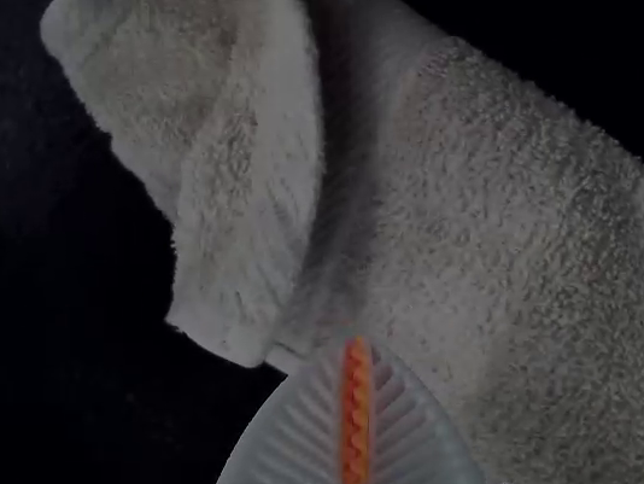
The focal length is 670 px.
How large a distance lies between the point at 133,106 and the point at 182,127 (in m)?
0.02

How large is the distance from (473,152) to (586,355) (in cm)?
4.7

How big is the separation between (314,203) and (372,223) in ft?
0.05

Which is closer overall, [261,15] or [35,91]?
[261,15]

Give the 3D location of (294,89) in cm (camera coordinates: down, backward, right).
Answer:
(-3.2, -14.0, -0.6)

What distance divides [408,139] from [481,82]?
20 millimetres

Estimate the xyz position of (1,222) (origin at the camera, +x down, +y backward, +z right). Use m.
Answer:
(-0.009, -0.277, -0.150)

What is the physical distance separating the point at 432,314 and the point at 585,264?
34mm

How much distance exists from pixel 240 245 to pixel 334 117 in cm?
3.5

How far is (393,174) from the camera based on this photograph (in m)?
0.14

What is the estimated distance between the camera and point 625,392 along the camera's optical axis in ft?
0.40

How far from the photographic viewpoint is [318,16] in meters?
0.14

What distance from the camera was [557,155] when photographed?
0.417ft

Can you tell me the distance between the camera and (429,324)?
139 mm

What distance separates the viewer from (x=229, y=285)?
14.3 centimetres

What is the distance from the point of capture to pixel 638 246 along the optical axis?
12.3 cm

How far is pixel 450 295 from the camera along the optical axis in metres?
0.14

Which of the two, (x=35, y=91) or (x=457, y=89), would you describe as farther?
(x=35, y=91)

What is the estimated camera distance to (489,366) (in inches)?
5.21

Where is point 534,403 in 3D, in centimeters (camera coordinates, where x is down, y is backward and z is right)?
(3.3, -12.8, 4.3)

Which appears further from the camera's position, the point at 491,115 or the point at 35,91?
the point at 35,91
